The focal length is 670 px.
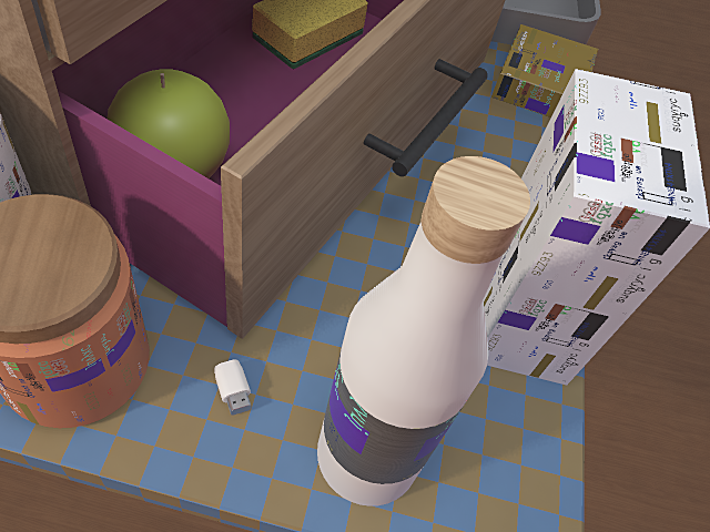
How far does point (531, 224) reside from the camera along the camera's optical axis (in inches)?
14.68

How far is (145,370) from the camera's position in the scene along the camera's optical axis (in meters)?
0.40

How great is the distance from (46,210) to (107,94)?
0.649ft

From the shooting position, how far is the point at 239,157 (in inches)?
11.95

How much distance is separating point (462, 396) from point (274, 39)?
39.9cm

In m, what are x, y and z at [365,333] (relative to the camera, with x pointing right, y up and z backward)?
(0.004, -0.026, -0.265)

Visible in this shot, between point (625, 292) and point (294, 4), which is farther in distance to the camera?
point (294, 4)

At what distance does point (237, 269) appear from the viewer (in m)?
0.36

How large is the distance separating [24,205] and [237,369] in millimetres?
152

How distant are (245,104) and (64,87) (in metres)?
0.14

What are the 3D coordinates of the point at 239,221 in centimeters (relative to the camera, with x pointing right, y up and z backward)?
(-5.6, 2.2, -32.3)

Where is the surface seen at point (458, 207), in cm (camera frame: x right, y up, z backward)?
(3.1, 1.7, -20.2)

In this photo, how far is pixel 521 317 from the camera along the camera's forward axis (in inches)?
15.31

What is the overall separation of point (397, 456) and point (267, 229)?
13.5 cm

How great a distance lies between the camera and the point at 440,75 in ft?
1.67

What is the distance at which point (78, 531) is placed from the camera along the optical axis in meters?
1.04

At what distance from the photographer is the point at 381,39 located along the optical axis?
1.207 ft

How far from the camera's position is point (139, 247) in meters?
0.41

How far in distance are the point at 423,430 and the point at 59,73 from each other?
0.34 metres
